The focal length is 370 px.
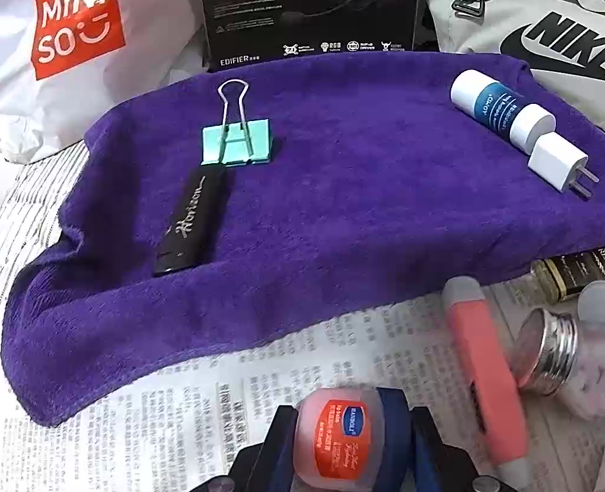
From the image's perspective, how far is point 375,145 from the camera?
222mm

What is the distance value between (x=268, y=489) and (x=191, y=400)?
0.221ft

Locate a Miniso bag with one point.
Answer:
(79, 25)

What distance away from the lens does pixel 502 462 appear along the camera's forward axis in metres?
0.09

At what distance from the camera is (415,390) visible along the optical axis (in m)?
0.12

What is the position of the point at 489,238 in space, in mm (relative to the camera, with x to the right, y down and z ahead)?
(71, -5, 127)

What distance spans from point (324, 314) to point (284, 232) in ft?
0.17

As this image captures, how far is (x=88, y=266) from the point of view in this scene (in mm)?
150

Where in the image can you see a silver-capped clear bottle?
(595, 370)

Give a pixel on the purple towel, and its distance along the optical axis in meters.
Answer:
[358,209], 0.181 meters

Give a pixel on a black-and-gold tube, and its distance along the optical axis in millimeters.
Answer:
(589, 269), 139 millimeters

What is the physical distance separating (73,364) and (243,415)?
74 millimetres

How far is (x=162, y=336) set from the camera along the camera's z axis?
127 mm

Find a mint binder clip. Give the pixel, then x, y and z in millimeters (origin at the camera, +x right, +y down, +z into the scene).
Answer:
(238, 144), at (-40, -63, 215)

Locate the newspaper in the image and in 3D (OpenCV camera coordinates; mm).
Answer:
(150, 447), at (-61, 72, 115)

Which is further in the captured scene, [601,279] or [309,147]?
[309,147]

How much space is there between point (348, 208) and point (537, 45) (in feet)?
0.91

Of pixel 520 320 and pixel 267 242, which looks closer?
pixel 520 320

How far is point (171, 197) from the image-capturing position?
20.6 centimetres

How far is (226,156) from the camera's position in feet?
0.71

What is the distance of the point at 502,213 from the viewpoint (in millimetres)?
127

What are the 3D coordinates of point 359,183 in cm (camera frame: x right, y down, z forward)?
(3.0, -3.5, 19.6)

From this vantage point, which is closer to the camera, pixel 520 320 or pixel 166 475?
pixel 166 475
